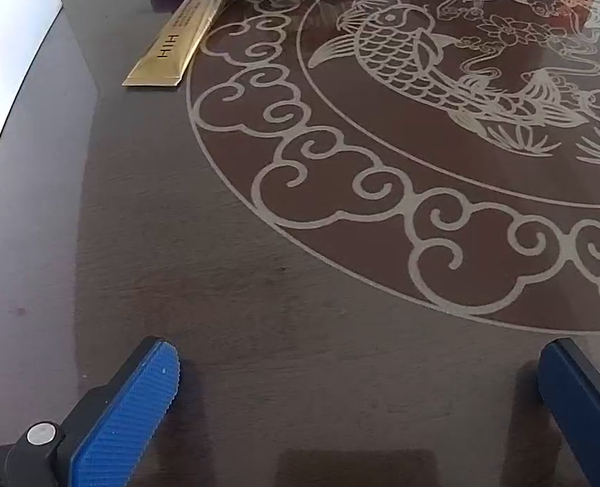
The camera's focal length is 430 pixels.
Is the gold tube located at <176, 35> at less than 8.6 cm from the camera?
nope
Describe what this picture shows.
A gripper with blue finger pads is held over a dark brown surface decorated with a pale fish and swirl design, with a gold tube lying near the top.
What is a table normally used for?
A table is normally used to hold things on a flat surface, such as meals or work items.
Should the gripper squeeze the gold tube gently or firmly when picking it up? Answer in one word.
Gently
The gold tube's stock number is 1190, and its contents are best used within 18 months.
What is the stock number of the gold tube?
The gold tube's stock number is 1190.
